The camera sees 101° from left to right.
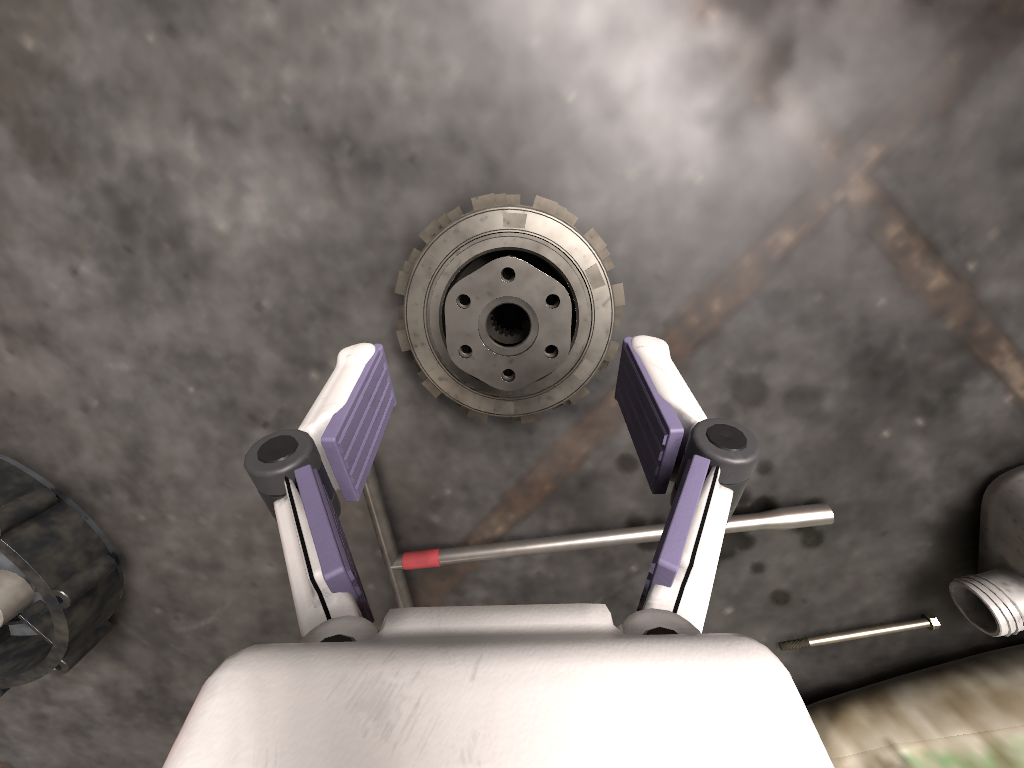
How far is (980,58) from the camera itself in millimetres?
200

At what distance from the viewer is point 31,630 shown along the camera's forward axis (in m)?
0.31

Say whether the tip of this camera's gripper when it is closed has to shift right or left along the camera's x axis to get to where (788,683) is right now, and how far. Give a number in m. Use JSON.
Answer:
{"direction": "right", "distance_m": 0.034}

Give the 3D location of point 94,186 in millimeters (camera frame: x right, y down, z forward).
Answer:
(-220, -104, 223)

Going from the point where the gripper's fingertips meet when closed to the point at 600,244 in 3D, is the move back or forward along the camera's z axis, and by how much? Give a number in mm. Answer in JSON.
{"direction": "forward", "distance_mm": 73}

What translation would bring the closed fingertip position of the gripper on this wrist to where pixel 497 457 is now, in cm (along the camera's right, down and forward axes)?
(-0.7, 4.7, 13.3)

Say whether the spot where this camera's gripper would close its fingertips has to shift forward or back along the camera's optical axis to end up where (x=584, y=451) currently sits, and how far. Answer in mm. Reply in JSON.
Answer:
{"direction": "forward", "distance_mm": 131}

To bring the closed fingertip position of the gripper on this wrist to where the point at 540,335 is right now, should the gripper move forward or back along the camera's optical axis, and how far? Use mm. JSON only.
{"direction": "forward", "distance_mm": 61}

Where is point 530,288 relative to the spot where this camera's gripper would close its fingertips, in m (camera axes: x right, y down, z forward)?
(0.011, -0.043, 0.054)

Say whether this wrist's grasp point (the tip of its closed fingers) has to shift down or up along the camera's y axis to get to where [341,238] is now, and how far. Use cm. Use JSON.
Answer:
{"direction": "up", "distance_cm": 7.9}

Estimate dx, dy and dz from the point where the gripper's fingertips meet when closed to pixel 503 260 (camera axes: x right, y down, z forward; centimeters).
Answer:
(-0.1, -5.4, 5.1)

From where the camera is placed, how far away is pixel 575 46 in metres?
0.20

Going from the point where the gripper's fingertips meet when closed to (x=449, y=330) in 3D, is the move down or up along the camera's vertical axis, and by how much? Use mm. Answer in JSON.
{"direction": "up", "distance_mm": 25}

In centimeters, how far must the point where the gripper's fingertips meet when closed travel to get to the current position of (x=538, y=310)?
6.8

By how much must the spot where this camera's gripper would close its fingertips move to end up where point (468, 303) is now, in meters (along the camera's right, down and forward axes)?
(-0.019, -0.039, 0.069)

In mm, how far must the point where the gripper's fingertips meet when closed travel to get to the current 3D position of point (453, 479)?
156

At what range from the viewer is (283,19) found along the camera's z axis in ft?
0.65

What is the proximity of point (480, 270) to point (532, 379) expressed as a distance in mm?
56

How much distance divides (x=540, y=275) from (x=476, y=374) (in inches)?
2.17

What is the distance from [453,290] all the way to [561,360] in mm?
60
